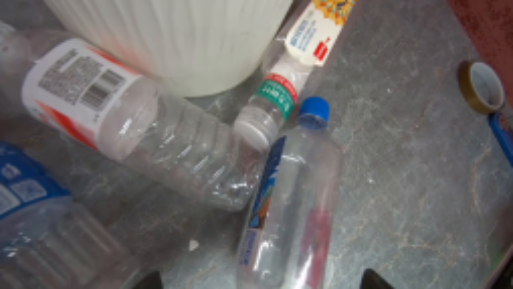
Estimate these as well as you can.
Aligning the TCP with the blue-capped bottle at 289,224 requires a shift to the right.
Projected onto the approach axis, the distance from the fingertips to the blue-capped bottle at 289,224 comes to 6 centimeters.
